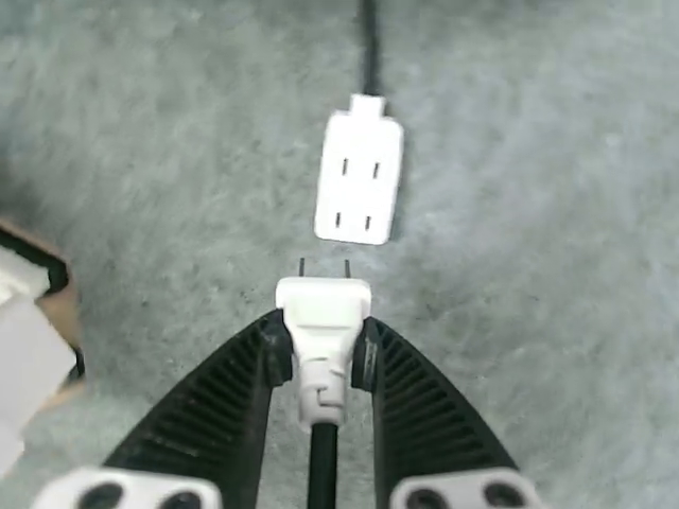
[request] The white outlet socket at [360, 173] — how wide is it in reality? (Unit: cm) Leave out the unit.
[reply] 3.4
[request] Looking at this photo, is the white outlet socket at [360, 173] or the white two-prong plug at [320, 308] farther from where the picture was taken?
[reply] white outlet socket
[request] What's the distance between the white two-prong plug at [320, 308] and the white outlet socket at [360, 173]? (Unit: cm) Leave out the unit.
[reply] 9.3
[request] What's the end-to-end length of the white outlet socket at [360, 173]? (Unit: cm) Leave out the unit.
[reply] 6.3
